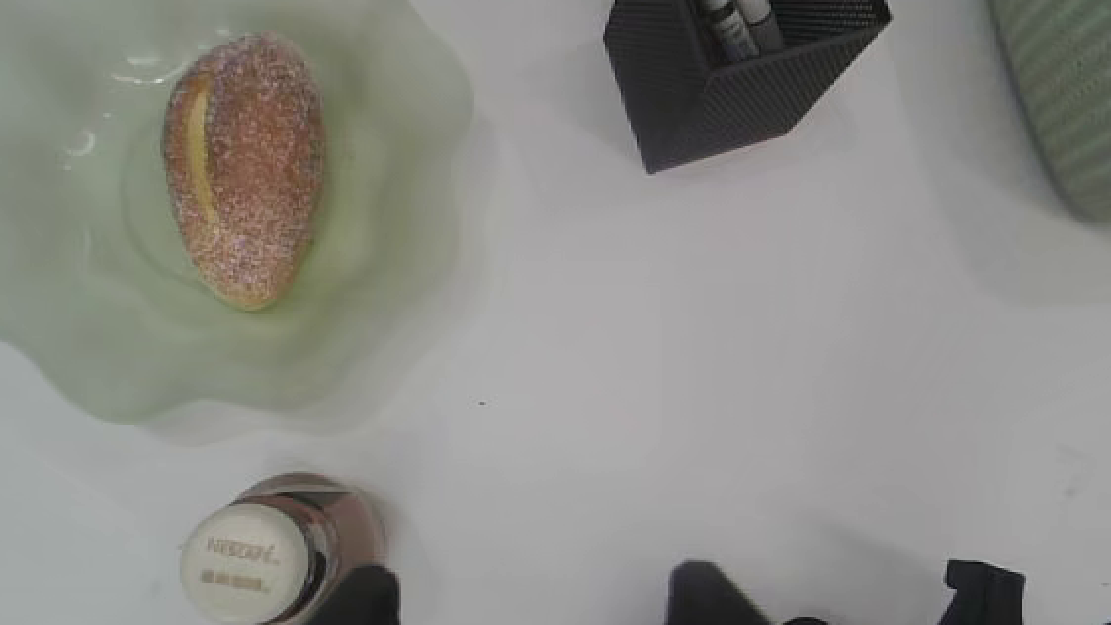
0.04 meters of clearance, enough for the bread? no
Depth check: which is nearer the camera, the plate or the coffee? Reply in plain English. The coffee is nearer.
So how far away from us is the bread in this picture? In meters, please. Reply in plain English. About 0.376 meters.
Roughly how long would you say the bread is? In meters, please. Reply in plain English. 0.112 meters, roughly.
